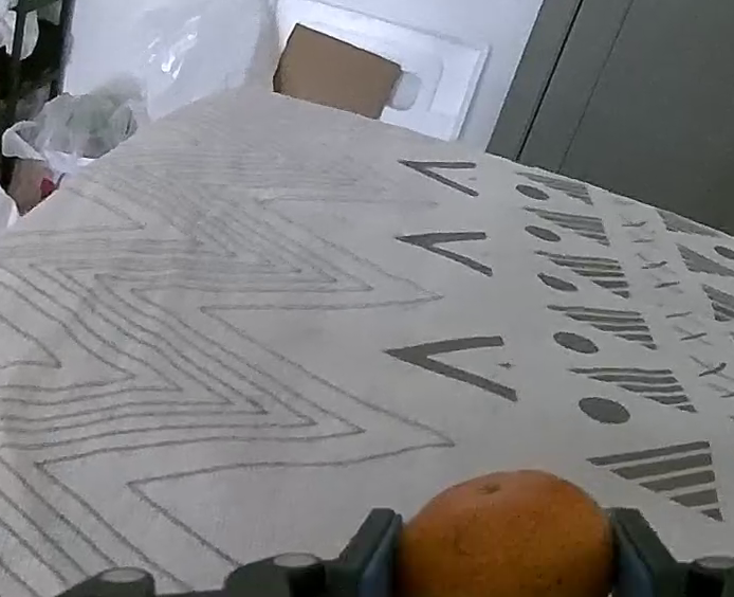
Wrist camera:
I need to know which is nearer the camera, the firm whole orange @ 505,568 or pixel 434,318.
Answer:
firm whole orange @ 505,568
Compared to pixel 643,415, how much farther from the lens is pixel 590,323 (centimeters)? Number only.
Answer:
4.6
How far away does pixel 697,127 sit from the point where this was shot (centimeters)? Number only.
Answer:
146.7
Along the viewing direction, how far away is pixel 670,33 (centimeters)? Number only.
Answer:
140.1
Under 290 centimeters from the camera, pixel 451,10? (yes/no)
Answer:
Yes
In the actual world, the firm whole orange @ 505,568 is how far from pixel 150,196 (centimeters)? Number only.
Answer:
22.6
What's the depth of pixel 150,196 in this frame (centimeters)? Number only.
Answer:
29.8
